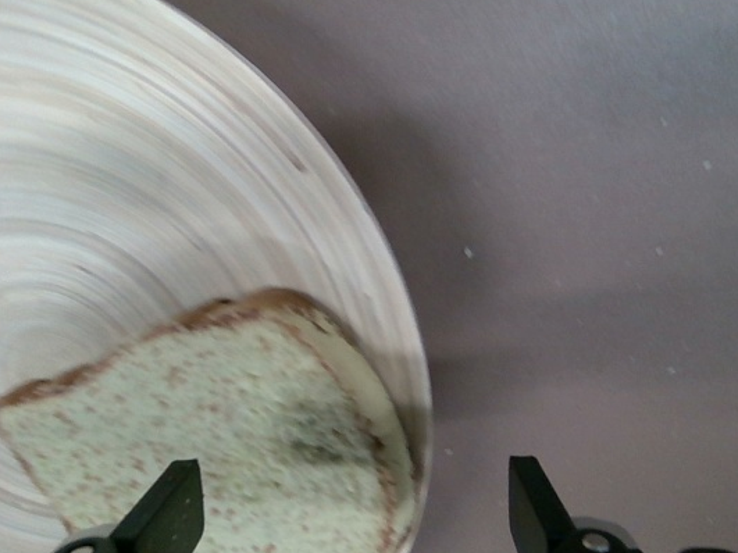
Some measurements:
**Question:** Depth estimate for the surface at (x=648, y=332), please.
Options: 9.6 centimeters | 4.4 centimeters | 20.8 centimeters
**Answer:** 20.8 centimeters

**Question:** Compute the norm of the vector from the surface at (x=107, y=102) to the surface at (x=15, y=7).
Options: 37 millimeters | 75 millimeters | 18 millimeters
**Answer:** 37 millimeters

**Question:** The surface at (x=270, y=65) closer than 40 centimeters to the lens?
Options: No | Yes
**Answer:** Yes

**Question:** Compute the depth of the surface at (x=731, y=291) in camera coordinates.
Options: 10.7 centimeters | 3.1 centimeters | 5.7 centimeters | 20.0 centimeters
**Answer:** 20.0 centimeters

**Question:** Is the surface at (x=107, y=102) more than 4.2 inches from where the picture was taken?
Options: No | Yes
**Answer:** Yes

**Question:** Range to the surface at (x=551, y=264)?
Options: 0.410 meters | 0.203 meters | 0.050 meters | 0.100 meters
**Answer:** 0.203 meters

